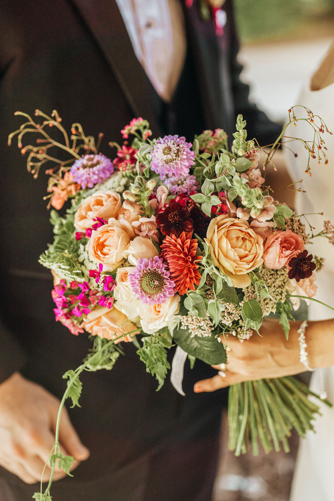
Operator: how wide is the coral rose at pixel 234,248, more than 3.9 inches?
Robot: No.
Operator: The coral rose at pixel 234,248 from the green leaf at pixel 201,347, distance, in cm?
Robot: 14.5 centimetres.
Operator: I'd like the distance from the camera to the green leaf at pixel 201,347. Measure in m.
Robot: 0.457 metres.
